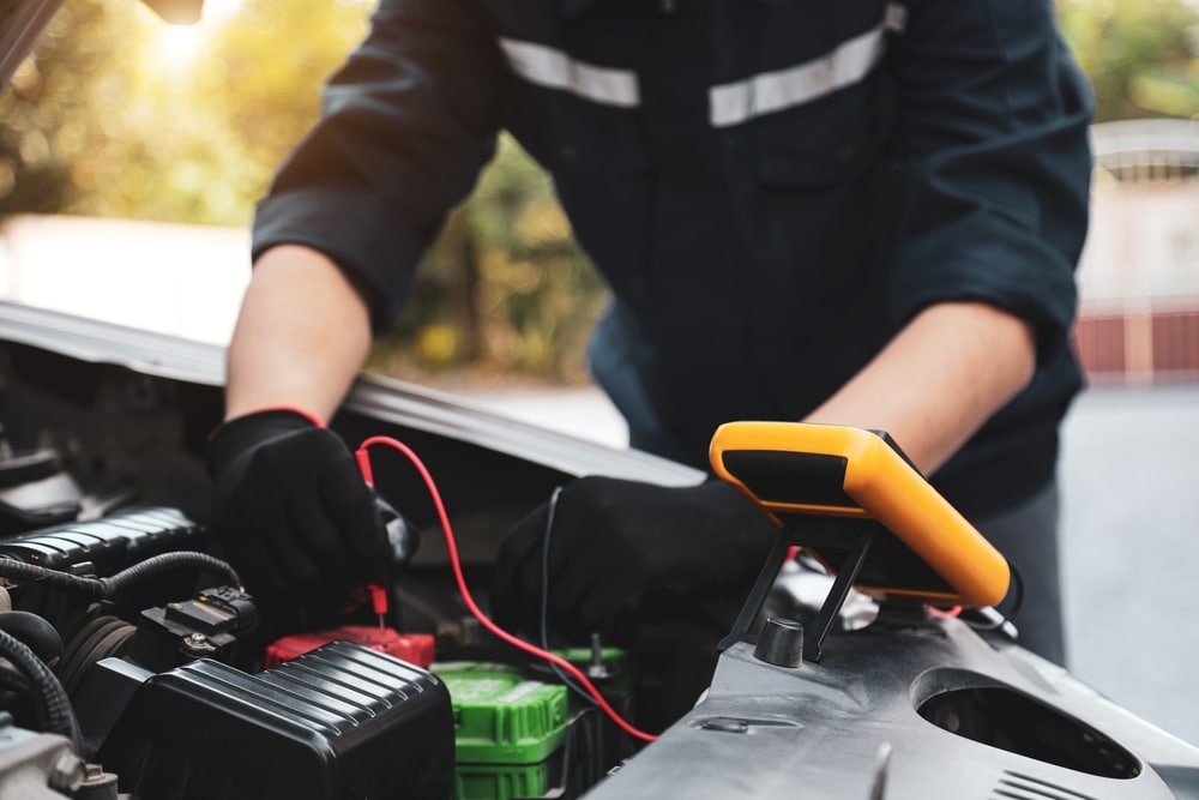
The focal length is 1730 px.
object length the multimeter stand seen at (841, 583):
118 millimeters
direct distance the engine hose seen at (167, 566)–the multimeter stand seen at (841, 583):
433 millimeters
the black work glove seen at (631, 555) width across:
98 millimeters
